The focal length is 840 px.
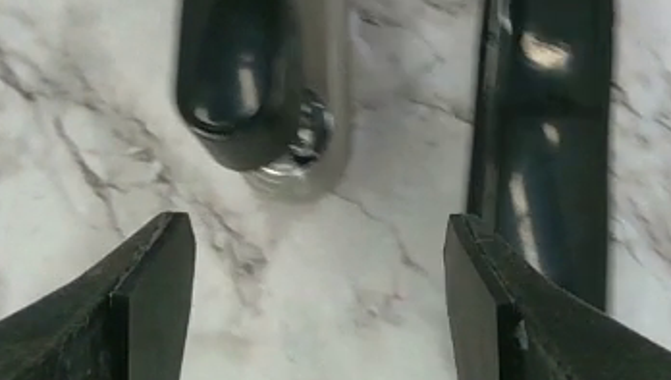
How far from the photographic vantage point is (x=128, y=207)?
0.887 feet

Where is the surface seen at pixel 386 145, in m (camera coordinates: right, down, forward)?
(0.016, -0.014, 0.253)

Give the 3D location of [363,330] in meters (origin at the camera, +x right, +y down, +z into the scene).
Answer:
(0.008, 0.041, 0.253)

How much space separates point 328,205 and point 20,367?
177mm

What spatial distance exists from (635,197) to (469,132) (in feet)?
0.17

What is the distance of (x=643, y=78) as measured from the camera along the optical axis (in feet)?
0.78

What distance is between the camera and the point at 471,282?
11.7 cm

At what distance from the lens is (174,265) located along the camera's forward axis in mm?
134

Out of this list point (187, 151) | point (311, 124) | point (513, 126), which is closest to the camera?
point (513, 126)

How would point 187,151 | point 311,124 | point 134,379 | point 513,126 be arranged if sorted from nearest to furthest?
point 134,379
point 513,126
point 311,124
point 187,151

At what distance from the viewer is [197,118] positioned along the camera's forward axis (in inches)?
7.64

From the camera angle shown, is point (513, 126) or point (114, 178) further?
point (114, 178)

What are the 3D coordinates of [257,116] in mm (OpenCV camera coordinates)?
(-18, -17, 192)

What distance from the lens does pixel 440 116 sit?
25.0 centimetres

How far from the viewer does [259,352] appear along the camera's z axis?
0.851ft

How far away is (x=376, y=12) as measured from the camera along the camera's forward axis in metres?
0.26

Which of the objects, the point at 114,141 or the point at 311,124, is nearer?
the point at 311,124

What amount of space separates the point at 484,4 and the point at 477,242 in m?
0.14

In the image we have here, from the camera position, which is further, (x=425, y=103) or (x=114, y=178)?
(x=114, y=178)

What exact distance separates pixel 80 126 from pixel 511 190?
0.15 metres

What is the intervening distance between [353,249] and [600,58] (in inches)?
3.81

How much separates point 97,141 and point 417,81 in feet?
0.35

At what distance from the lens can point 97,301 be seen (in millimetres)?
102
